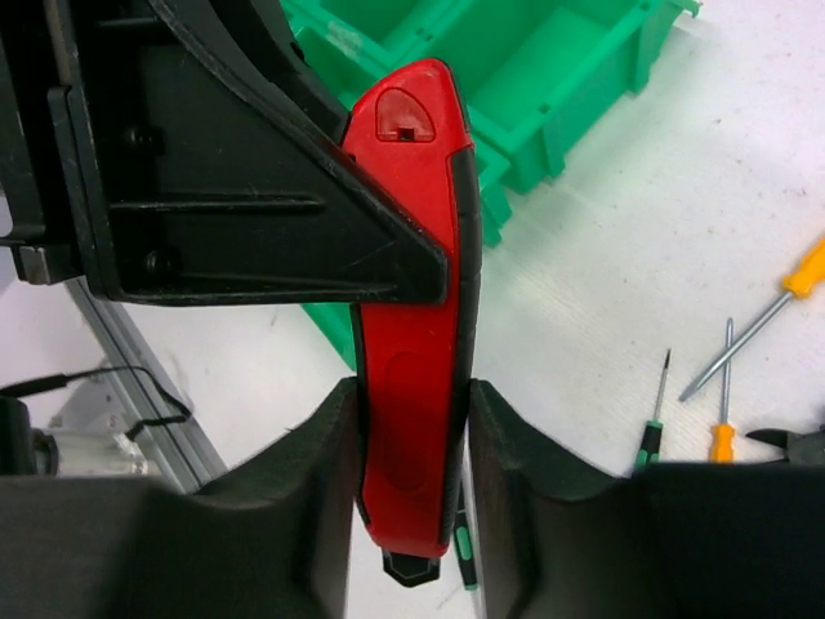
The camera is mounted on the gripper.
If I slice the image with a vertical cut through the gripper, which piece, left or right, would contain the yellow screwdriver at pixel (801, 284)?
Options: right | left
right
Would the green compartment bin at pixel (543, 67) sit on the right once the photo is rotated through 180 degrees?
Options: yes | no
no
